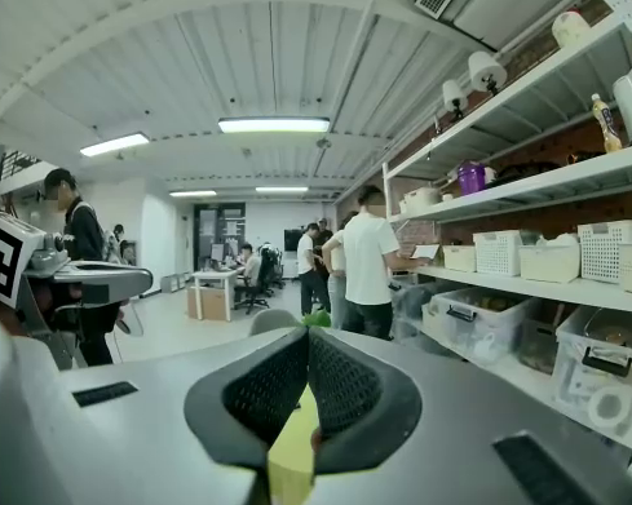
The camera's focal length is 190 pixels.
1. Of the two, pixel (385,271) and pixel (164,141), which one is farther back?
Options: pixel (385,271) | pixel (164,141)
pixel (164,141)
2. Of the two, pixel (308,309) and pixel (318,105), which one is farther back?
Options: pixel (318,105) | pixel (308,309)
pixel (308,309)
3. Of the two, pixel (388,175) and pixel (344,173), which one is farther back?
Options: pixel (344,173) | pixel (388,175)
pixel (344,173)
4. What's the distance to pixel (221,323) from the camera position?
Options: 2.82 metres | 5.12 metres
2.82 metres
